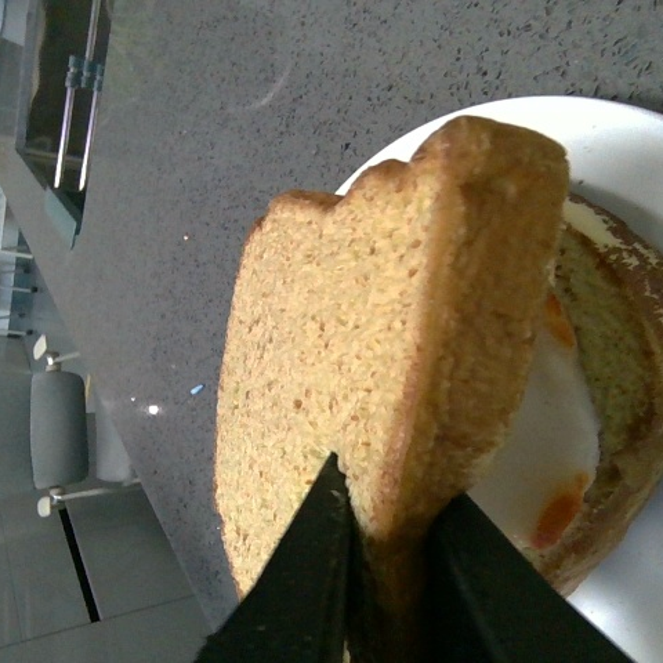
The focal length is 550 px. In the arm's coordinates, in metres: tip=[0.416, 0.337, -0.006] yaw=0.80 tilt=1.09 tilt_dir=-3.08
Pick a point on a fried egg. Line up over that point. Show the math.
Fried egg: at (553, 430)
Going straight down, the gripper lands at: (602, 444)
Offset right in the image ≈ 0.011 m, after correcting for the viewing angle (in raw pixels, the point is left of the landing spot)
Offset up in the image ≈ 0.005 m
Image right, in the arm's axes = (cos(yaw), sin(yaw)) = (cos(0.80), sin(0.80)) = (0.697, 0.717)
Image up, in the arm's axes = (-sin(yaw), cos(yaw)) = (-0.717, 0.697)
Move = offset right × image right + offset up × image up = 0.011 × (0.697, 0.717) + 0.005 × (-0.717, 0.697) = (0.004, 0.011) m
Target = tip + move = (0.416, 0.337) + (0.004, 0.011) = (0.420, 0.348) m
Length of the move = √(0.004² + 0.011²) = 0.012 m
Lined up already (within 0.02 m)? 0.012 < 0.02, so yes
